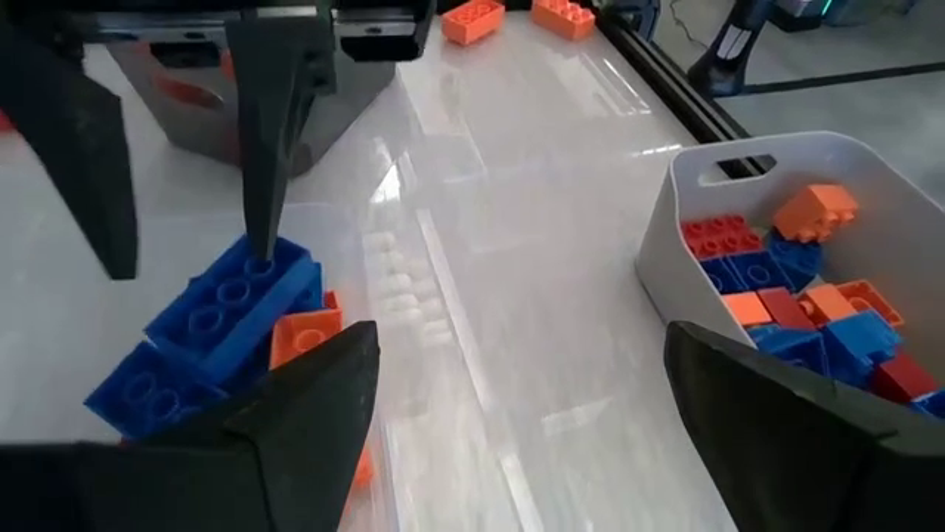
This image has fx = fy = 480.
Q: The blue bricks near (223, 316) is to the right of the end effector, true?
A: no
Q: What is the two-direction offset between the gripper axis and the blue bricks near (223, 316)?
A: left: 11.5 centimetres, then down: 3.3 centimetres
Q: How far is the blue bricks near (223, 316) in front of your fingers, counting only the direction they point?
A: 8.2 centimetres
